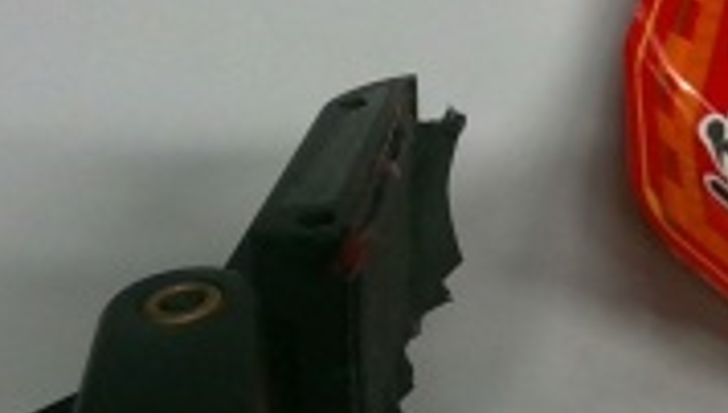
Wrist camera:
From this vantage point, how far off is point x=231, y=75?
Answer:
Depth: 15.1 cm.
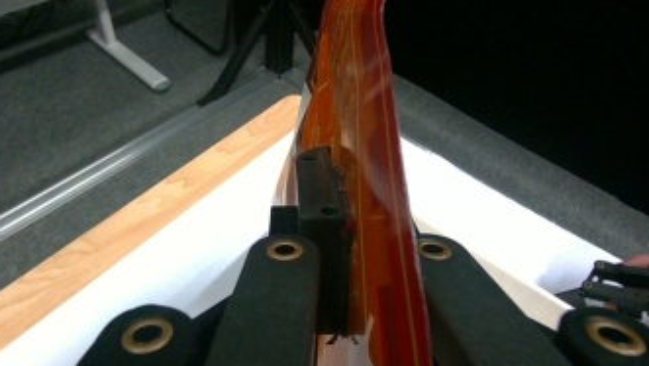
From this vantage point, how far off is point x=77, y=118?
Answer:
Depth: 137.2 cm.
